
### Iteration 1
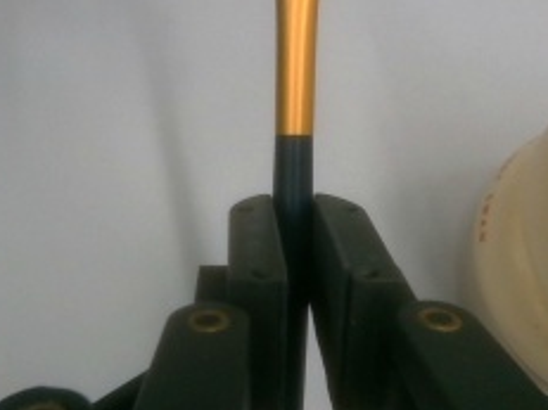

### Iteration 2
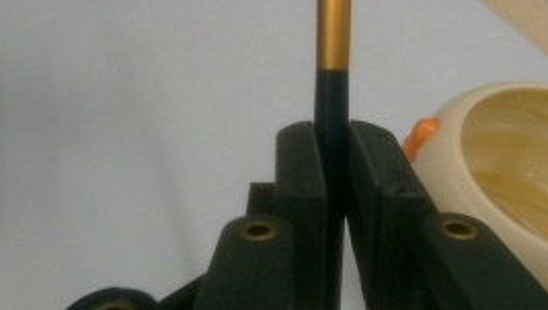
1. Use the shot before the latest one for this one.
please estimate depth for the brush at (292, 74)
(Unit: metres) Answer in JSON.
{"estimate_m": 0.087}
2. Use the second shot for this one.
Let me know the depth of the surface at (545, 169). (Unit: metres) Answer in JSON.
{"estimate_m": 0.216}
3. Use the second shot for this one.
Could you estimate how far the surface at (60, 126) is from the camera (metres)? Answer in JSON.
{"estimate_m": 0.302}
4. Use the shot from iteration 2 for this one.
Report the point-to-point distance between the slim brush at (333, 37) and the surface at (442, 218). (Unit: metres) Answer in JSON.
{"estimate_m": 0.039}
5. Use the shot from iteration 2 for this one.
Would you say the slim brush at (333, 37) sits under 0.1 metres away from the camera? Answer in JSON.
{"estimate": true}
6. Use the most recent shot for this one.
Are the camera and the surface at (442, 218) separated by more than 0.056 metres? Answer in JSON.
{"estimate": true}
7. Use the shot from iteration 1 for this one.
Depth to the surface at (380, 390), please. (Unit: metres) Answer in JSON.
{"estimate_m": 0.078}
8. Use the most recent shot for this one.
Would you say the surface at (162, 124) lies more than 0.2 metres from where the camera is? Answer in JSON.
{"estimate": true}
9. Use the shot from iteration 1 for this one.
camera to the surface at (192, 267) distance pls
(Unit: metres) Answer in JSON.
{"estimate_m": 0.185}
